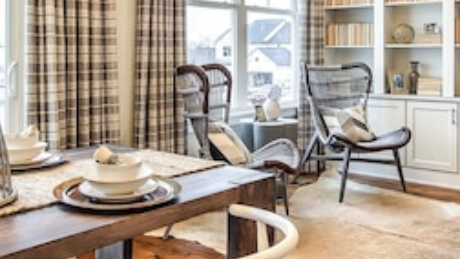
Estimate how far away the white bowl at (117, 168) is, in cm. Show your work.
Opposite edges: (83, 176), (152, 171)
Physical span: about 18.5 cm
Span in the image = sqrt((152 - 83)^2 + (176 - 171)^2) = 69 px
Focal length: about 530 px
Distance = focal length * physical span / span in the image = 530 * 18.5 / 69 = 142.1 cm
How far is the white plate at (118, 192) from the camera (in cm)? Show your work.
Opposite edges: (78, 190), (156, 188)
Physical span: about 20.6 cm
Span in the image = sqrt((156 - 78)^2 + (190 - 188)^2) = 78 px
Distance = focal length * physical span / span in the image = 530 * 20.6 / 78 = 140.0 cm
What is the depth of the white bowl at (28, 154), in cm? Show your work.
Opposite edges: (8, 157), (45, 150)
Physical span: about 13.0 cm
Span in the image = sqrt((45 - 8)^2 + (157 - 150)^2) = 38 px
Distance = focal length * physical span / span in the image = 530 * 13.0 / 38 = 181.3 cm
